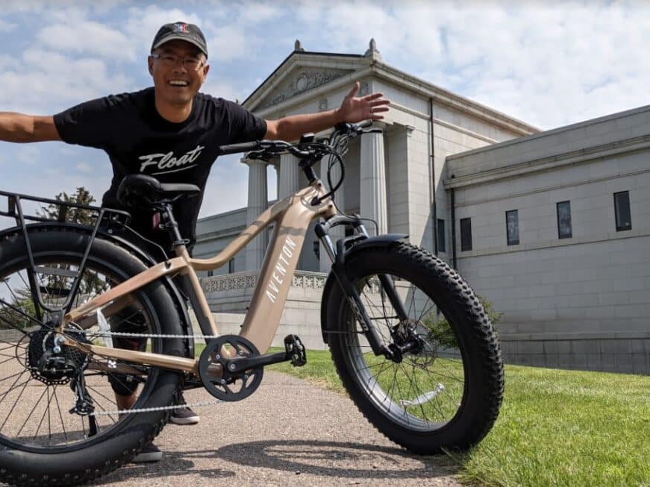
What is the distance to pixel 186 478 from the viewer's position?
8.61 feet

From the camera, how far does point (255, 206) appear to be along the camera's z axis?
121 ft

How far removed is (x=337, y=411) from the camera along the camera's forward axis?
15.0 feet

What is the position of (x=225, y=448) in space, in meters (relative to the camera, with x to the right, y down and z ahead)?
(-0.50, 1.02, 3.24)

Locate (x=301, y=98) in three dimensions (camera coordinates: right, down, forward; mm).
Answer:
(-1196, -7438, 33669)

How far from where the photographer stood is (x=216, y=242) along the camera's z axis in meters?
43.4

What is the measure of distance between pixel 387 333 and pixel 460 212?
3063 centimetres

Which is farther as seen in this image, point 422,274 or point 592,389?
point 592,389

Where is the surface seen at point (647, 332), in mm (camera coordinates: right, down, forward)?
(12067, 3357, 25225)

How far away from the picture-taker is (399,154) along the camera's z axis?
33101 millimetres

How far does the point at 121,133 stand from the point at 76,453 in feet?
5.26

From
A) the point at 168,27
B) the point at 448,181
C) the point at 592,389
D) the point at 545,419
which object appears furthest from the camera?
the point at 448,181

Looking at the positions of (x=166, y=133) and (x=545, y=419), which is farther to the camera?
(x=545, y=419)

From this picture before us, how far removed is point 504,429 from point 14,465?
2.51 m

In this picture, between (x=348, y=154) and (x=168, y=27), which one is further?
(x=348, y=154)

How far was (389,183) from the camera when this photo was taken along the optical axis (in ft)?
109

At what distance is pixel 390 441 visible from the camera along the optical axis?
3.36 meters

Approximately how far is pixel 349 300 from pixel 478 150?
3095cm

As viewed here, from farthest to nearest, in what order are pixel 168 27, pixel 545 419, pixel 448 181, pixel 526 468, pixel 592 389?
pixel 448 181, pixel 592 389, pixel 545 419, pixel 168 27, pixel 526 468

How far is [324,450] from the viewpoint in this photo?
320 centimetres

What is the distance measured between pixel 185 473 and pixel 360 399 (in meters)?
1.03

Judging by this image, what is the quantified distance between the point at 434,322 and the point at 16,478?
2044 mm

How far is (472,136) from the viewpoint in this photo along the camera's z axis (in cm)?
3629
